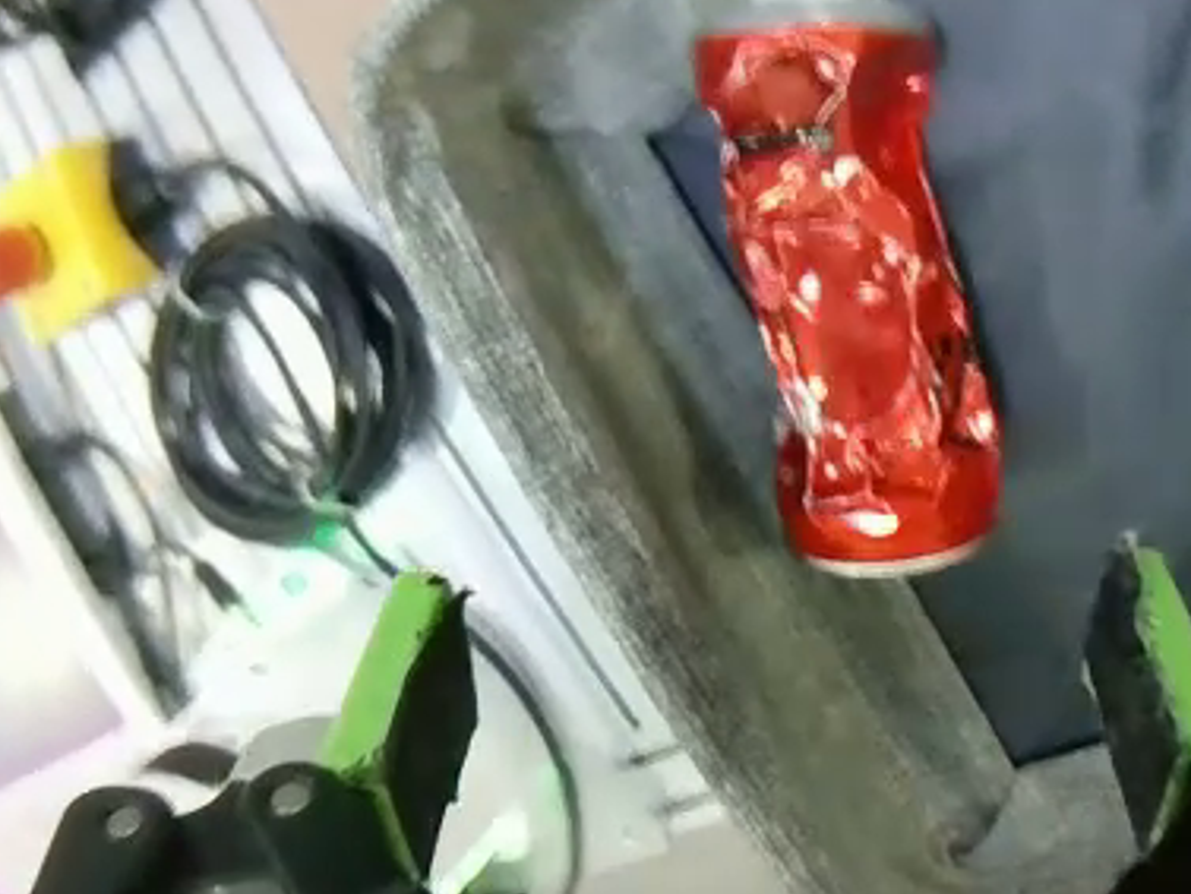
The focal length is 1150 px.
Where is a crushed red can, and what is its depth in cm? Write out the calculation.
Pixel: (851, 295)
Endpoints: (748, 297), (953, 261)
Size in pixels = sqrt((953 - 748)**2 + (297 - 261)**2) = 208 px
Real size ~ 4.5 cm
Depth = focal length * real size / size in pixels = 1150 * 4.5 / 208 = 24.9 cm
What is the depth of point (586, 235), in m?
0.284
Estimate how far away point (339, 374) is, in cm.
47.7
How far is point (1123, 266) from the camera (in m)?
0.261
